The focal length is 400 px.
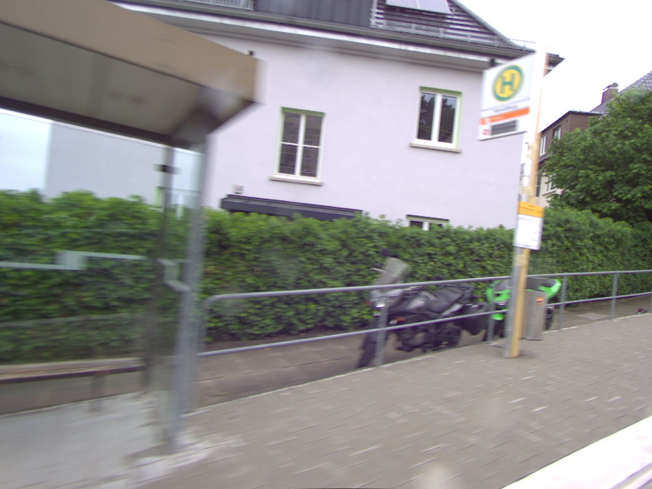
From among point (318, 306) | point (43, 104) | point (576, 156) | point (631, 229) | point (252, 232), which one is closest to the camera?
point (43, 104)

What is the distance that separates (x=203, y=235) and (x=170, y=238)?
0.45 meters

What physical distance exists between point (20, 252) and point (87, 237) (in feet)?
2.23

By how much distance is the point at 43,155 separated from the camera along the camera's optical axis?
9.43m

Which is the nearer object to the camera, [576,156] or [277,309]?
[277,309]

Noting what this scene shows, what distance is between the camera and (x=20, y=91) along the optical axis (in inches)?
122

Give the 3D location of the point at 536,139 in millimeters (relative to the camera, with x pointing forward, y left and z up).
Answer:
(4490, -2415, 1162)

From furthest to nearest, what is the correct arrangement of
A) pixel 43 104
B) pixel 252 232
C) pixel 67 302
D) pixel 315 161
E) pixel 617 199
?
1. pixel 617 199
2. pixel 315 161
3. pixel 252 232
4. pixel 67 302
5. pixel 43 104

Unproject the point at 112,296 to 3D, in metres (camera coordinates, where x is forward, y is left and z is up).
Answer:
(5.48, 2.82, -0.67)

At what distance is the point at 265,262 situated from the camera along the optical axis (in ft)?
20.7

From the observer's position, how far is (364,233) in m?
7.09

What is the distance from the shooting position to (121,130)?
140 inches

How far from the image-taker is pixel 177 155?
12.1ft

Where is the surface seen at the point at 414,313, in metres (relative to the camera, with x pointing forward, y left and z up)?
(4.82, -1.08, -0.81)

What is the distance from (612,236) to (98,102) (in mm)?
13386

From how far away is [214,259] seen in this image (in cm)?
600

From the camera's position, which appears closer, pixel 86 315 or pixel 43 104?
pixel 43 104

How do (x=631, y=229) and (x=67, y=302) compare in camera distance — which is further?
(x=631, y=229)

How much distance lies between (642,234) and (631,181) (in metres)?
1.94

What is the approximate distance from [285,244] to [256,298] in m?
0.92

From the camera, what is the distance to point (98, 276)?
17.5ft

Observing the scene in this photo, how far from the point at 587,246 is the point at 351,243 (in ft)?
25.3

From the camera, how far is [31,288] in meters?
4.93
